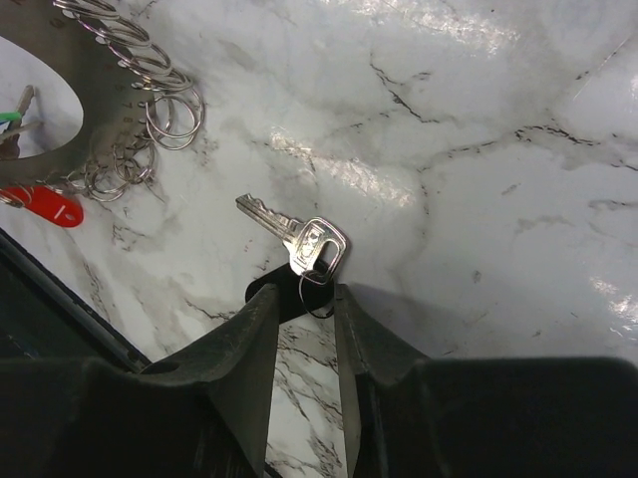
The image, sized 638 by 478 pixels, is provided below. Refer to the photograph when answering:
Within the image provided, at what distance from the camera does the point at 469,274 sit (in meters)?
0.126

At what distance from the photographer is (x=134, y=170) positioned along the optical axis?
0.195m

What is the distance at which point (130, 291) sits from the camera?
0.741 ft

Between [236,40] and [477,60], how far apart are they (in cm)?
8.7

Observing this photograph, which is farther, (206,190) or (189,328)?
(189,328)

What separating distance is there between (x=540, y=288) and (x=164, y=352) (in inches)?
7.76

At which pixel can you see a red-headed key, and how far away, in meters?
(45,204), 0.216 meters

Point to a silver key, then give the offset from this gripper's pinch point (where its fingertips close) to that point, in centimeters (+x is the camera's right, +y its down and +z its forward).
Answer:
(298, 234), offset (-0.3, -2.2, 0.5)

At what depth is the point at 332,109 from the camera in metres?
0.134

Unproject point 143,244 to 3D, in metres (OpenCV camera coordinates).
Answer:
(-0.095, 0.002, 0.207)

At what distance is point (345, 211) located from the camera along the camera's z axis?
142 mm

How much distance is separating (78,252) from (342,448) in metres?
0.196

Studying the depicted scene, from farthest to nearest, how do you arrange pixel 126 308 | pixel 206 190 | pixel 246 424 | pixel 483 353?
pixel 126 308, pixel 206 190, pixel 483 353, pixel 246 424

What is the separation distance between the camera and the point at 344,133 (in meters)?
0.134

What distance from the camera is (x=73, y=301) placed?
26.7 centimetres

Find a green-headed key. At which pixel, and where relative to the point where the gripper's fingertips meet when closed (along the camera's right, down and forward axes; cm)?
[11, 118], offset (-16.6, -8.8, 6.5)

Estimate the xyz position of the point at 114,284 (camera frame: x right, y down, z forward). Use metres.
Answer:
(-0.124, 0.026, 0.232)

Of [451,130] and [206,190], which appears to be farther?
[206,190]

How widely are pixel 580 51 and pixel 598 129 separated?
0.020 meters

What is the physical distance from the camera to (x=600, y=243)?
0.106 meters
